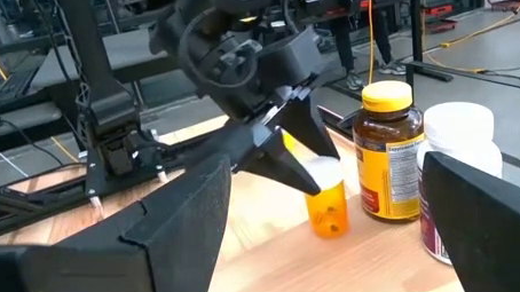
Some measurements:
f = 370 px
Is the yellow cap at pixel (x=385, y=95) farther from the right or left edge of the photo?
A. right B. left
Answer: B.
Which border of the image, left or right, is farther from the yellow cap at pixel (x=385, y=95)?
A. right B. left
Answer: B.
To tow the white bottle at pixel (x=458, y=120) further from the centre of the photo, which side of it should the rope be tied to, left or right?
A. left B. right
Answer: B.
